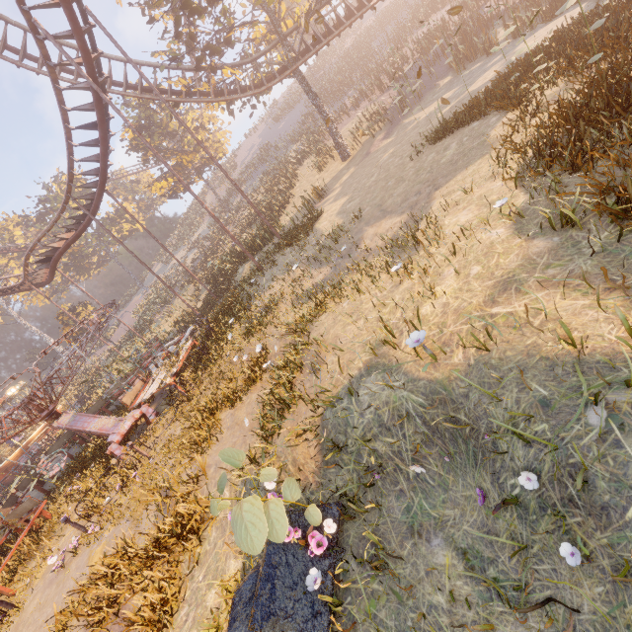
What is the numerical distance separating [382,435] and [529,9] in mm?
24588

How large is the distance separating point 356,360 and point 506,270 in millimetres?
2281

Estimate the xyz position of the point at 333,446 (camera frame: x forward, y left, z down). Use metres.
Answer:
(4.38, -0.24, 1.81)

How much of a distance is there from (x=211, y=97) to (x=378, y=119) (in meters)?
11.7

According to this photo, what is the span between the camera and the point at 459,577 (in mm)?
2908

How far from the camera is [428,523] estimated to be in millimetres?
3416

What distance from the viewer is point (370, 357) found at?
4.52 meters

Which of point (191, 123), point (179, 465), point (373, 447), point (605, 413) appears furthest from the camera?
point (191, 123)

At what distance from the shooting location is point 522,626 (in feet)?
8.02

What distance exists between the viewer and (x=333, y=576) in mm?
3424

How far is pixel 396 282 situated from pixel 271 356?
454cm

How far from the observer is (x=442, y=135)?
10.6 metres

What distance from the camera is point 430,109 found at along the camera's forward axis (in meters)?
17.3

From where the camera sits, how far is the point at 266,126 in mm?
62438

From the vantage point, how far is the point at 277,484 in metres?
4.71

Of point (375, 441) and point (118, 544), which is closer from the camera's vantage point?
point (375, 441)

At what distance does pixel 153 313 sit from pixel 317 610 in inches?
1552

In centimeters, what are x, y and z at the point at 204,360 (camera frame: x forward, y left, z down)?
(1164, 409, 166)

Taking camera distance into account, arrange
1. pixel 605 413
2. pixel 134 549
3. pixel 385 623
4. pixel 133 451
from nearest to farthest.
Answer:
pixel 605 413 < pixel 385 623 < pixel 134 549 < pixel 133 451

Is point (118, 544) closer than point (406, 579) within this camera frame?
No

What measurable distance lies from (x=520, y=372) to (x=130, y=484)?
378 inches

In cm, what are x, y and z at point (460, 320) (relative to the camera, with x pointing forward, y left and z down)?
(377, -173, 5)

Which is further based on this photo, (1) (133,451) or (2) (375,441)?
(1) (133,451)
